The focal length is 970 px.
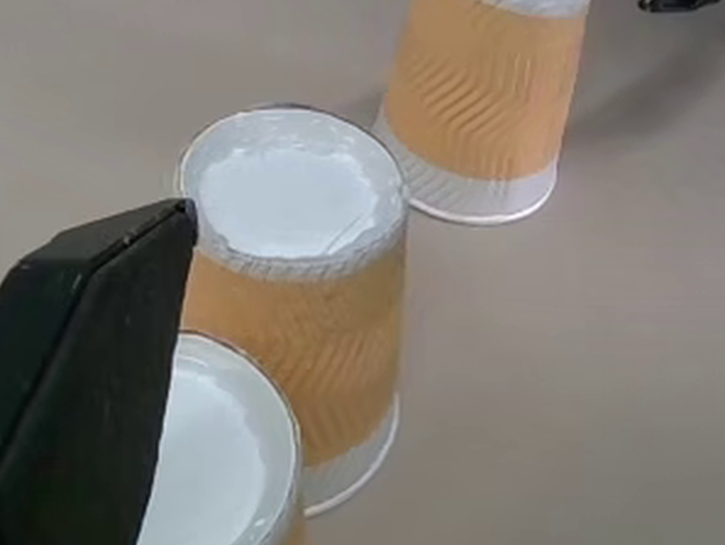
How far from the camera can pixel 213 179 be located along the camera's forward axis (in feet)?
0.703

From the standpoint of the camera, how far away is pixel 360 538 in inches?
9.86

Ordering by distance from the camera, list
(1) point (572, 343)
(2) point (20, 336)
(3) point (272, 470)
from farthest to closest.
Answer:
(1) point (572, 343), (3) point (272, 470), (2) point (20, 336)

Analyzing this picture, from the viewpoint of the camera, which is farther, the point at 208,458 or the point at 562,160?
the point at 562,160

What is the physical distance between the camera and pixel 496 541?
254 millimetres

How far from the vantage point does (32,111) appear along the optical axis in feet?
1.134

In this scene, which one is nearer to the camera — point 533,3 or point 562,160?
point 533,3

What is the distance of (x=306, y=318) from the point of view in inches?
8.30

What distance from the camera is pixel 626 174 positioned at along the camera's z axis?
35.9 cm

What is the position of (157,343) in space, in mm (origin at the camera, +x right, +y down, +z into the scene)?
(-19, 7, 96)

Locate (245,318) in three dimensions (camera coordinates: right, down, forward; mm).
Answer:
(-24, 9, 210)

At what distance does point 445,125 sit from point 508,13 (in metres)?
0.046

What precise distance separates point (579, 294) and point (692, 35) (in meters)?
0.183

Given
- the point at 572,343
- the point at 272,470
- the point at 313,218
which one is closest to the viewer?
the point at 272,470

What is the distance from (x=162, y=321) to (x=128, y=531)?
20 millimetres

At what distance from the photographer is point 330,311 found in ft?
0.695

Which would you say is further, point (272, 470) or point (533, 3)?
point (533, 3)

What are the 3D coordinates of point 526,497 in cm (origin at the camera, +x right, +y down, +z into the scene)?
(4.4, 6.0, 26.3)

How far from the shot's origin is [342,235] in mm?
208

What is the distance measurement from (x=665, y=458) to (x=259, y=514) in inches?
6.08

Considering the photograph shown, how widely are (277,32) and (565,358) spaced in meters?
0.185

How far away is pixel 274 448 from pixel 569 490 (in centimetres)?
12.3

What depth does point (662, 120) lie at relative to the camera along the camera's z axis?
38.4 centimetres
